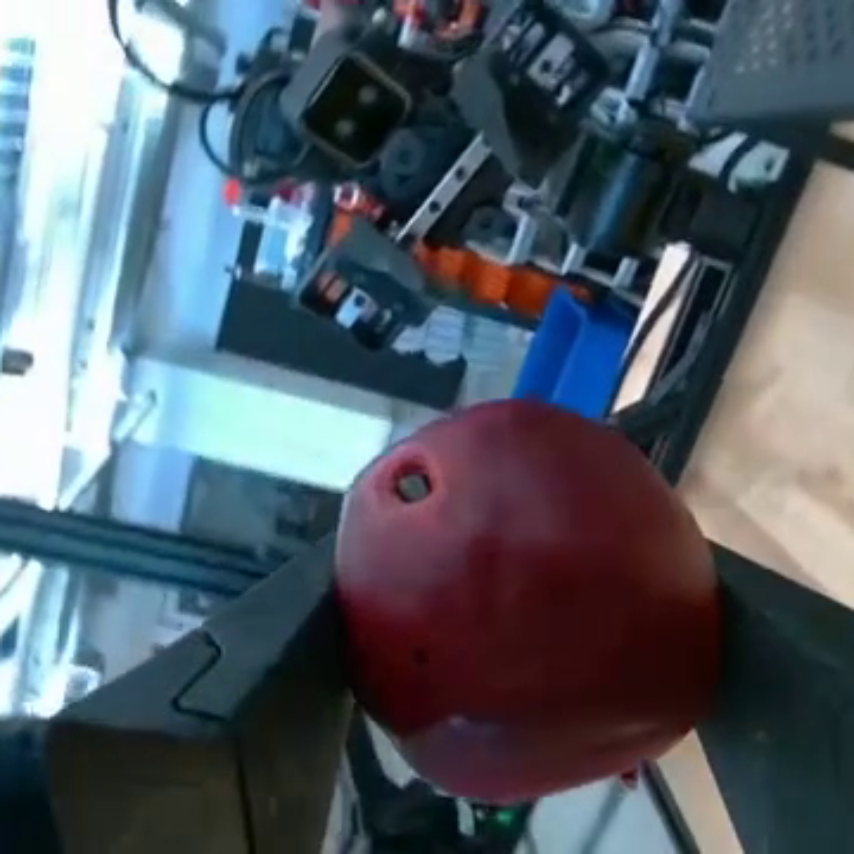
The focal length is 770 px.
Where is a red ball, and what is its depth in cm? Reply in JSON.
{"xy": [527, 570], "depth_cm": 7.8}
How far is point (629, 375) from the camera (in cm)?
73.2
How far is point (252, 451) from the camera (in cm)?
528.1
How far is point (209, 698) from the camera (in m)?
0.060
